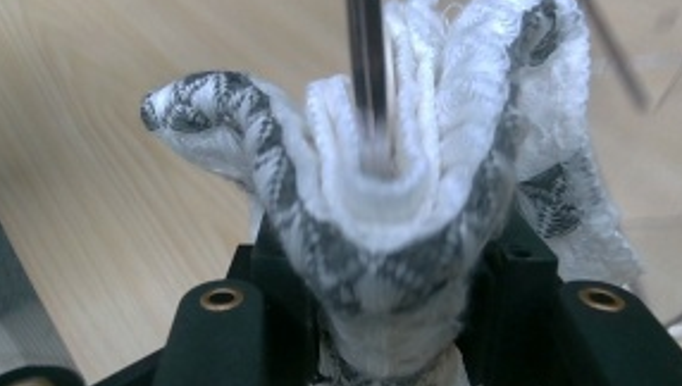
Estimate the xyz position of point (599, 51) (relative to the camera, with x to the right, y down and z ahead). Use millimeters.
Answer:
(117, -64, 233)

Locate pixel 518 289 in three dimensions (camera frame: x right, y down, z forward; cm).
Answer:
(2.5, 1.4, 7.4)

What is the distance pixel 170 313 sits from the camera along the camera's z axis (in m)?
0.185

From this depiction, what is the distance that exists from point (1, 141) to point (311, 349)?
0.782ft

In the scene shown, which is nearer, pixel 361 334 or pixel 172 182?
pixel 361 334

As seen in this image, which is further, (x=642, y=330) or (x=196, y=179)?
(x=196, y=179)

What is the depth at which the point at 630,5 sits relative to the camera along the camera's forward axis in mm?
248

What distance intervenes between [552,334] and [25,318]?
0.285 meters

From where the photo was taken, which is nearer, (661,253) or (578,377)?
(578,377)

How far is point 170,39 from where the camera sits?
0.276m

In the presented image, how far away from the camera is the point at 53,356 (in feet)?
0.812

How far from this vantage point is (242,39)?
26.9cm

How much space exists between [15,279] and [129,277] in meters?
0.963

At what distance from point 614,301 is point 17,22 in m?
0.348

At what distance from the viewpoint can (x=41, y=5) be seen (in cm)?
31.1

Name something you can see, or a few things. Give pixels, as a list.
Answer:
- clear plastic organizer (647, 34)

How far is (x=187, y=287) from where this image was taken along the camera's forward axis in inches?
7.50

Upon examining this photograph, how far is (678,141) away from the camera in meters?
0.201
